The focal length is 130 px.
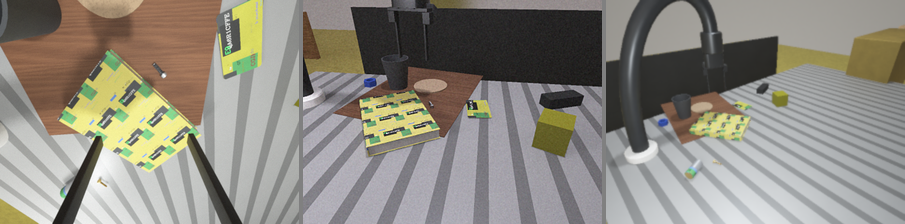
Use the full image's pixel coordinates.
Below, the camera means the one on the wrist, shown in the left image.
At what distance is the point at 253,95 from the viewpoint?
0.712 ft

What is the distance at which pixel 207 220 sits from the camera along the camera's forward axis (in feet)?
1.44

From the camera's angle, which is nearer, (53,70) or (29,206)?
(53,70)

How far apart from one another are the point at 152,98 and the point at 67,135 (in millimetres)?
176

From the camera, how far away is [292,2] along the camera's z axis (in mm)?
158

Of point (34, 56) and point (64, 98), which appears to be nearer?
point (34, 56)

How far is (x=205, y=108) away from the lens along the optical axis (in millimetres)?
225

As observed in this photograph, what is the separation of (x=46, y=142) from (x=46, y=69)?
5.67 inches

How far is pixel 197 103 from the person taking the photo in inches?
8.55

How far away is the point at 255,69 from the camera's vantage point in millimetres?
196

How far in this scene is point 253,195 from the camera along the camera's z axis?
1.227 ft

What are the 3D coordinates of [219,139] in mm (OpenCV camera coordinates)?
(141, 56, 262)

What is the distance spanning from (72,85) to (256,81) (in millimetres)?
282

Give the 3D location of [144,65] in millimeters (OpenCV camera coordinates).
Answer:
(-7, -66, 184)

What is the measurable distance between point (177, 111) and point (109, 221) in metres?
0.43

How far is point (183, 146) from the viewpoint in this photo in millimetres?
235

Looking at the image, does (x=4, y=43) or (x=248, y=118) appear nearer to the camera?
(x=4, y=43)

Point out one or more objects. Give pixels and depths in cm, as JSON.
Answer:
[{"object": "card", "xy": [240, 38], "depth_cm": 17.2}, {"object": "book", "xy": [127, 114], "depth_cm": 19.9}, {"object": "bolt", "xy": [159, 70], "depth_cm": 18.2}]
